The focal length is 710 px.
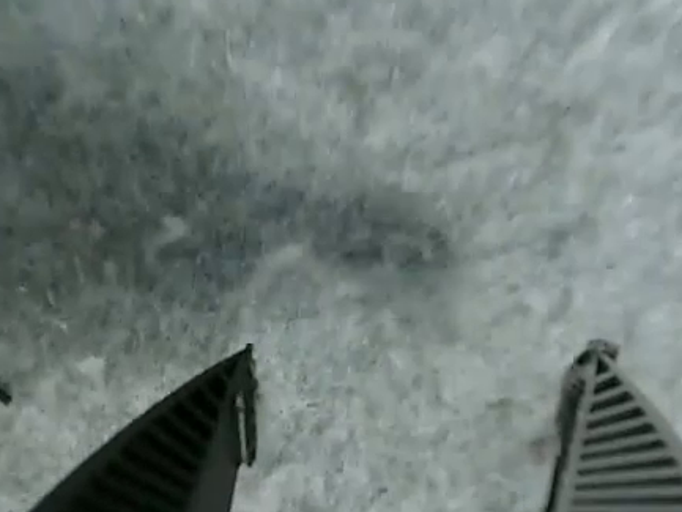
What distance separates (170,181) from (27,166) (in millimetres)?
32

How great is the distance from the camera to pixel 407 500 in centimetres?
15.3

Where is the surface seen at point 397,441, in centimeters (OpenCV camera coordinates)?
(1.2, 4.0, 15.4)

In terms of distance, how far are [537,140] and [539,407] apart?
0.194 ft

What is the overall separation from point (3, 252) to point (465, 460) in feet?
0.361

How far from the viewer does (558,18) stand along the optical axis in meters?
0.168

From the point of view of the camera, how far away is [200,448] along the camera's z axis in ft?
0.349

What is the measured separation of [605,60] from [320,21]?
0.065 meters

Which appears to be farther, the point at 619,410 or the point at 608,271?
the point at 608,271

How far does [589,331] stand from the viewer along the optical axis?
16.1 centimetres

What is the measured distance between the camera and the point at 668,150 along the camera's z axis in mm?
166

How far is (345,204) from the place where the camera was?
15.8 cm

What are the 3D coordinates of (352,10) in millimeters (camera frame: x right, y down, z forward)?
(2, -56, 164)

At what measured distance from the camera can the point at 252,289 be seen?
0.508 feet

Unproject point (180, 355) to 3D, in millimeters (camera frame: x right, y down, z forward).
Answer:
(-35, 22, 152)

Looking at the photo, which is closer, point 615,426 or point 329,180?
point 615,426

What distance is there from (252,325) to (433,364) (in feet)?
0.133

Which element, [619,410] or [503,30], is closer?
[619,410]

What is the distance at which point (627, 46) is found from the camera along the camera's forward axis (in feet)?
0.552

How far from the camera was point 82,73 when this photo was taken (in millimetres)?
157
